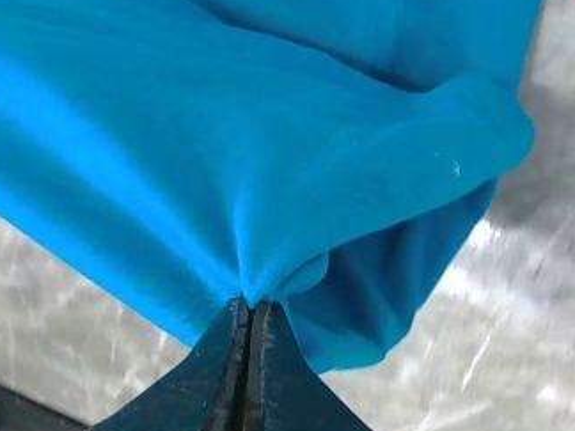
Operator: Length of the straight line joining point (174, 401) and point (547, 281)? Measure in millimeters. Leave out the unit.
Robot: 254
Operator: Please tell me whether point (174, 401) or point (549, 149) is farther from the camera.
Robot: point (549, 149)
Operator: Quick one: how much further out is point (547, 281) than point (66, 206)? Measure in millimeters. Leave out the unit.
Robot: 117
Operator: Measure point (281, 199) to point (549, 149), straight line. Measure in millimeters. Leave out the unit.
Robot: 163
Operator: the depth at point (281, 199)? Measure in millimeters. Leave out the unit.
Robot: 176
